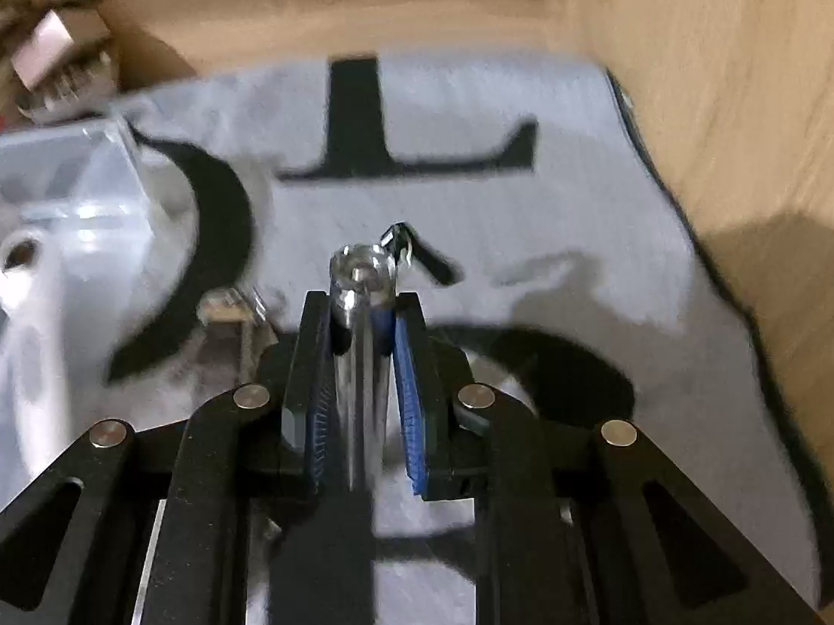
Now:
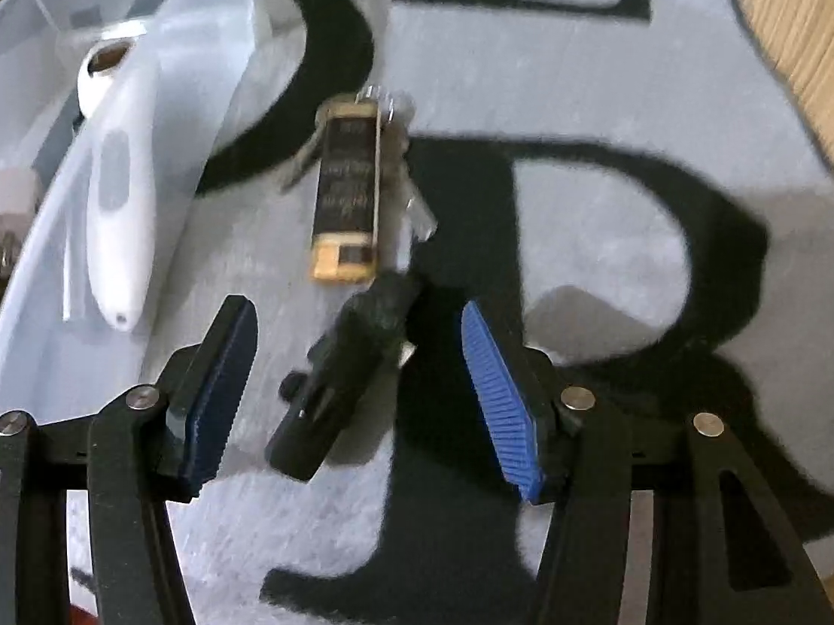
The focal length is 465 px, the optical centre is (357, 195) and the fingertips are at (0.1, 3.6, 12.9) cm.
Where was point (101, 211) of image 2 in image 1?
[26, 401]
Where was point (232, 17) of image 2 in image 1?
[129, 206]
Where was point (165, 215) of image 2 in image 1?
[79, 403]
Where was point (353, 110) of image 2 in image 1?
[225, 314]
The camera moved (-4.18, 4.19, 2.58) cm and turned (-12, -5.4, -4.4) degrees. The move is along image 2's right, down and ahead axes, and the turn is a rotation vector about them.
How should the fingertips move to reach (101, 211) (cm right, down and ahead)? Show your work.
Match in image 1: (26, 401)
Lens distortion: too large to triangulate
Depth by eye ≈ 16.9 cm
Right of the camera ≈ -10.5 cm
Down from the camera ≈ 0.7 cm
Offset = (right, down, depth) - fingertips = (-10.5, 0.7, 16.9) - (0.1, 3.6, 12.9) = (-10.6, -2.9, 4.0) cm
If I closed now, would that point be between the fingertips? no
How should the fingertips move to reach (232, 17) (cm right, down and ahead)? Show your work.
Match in image 1: (129, 206)
Lens distortion: too large to triangulate
Depth by eye ≈ 22.0 cm
Right of the camera ≈ -6.4 cm
Down from the camera ≈ -9.1 cm
Offset = (right, down, depth) - fingertips = (-6.4, -9.1, 22.0) - (0.1, 3.6, 12.9) = (-6.5, -12.7, 9.1) cm
If I closed now, would that point be between the fingertips? no
